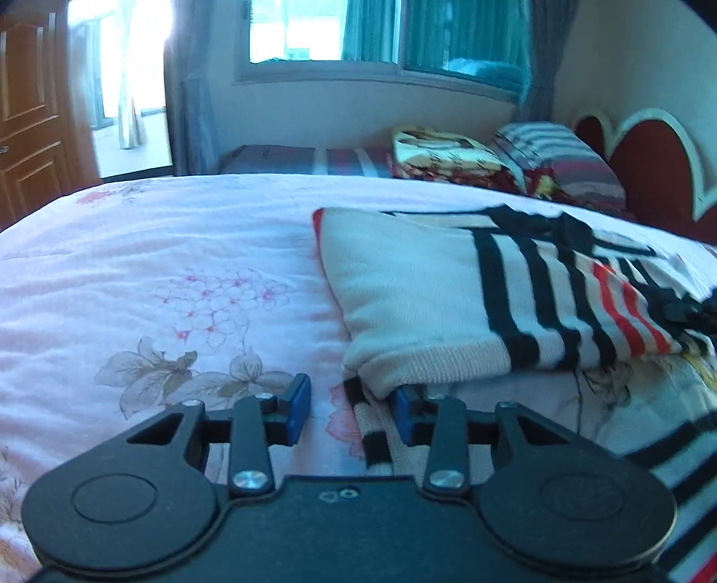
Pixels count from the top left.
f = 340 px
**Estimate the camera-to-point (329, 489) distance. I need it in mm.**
61 mm

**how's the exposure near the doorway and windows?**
The bright daylight is blown out in the doorway and part of the window.

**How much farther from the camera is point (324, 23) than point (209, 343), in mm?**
1234 mm

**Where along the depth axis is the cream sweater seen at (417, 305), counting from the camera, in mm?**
181 mm

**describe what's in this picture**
A black two-jaw gripper is reaching over a bed with a floral sheet toward a folded striped knit garment, with a window, curtains and more bedding behind.

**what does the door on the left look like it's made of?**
It looks like brown wood with carved panels.

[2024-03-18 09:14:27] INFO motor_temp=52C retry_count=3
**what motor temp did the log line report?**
The motor temp was 52 C.

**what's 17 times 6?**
102

